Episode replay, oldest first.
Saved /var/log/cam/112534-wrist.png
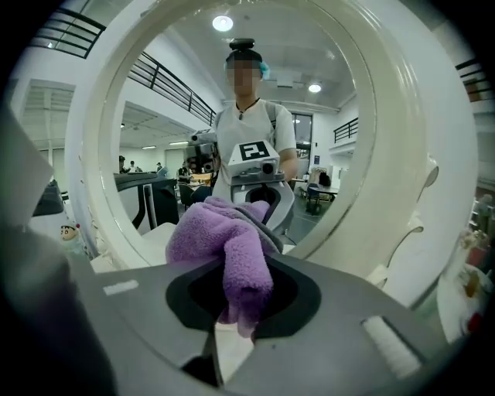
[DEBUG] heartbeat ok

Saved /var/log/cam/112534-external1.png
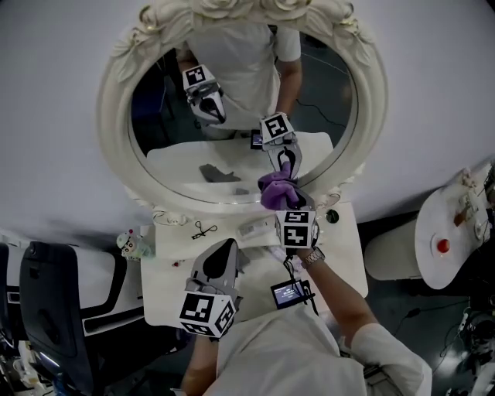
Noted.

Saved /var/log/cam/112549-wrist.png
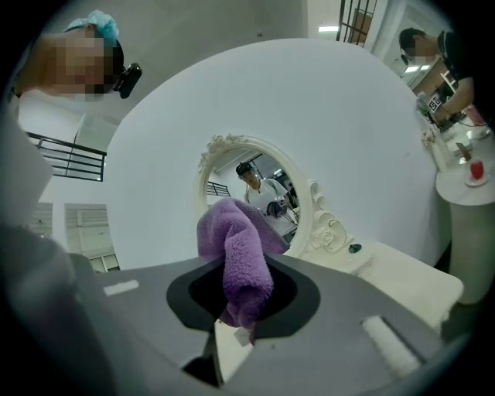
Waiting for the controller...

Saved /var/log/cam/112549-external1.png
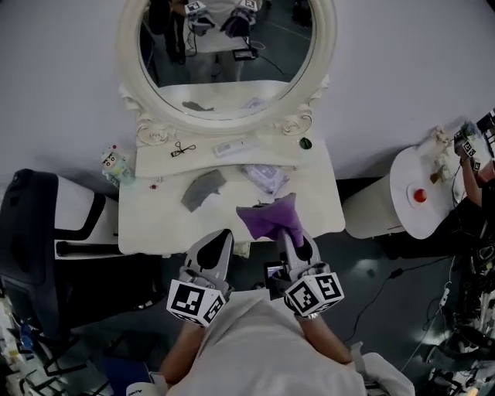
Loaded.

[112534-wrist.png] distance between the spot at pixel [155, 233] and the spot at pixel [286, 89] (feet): 21
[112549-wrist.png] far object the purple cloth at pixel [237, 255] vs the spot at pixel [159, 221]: spot at pixel [159, 221]
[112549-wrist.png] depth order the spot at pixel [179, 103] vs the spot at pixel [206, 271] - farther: spot at pixel [179, 103]
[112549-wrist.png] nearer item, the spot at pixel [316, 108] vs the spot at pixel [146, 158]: spot at pixel [316, 108]
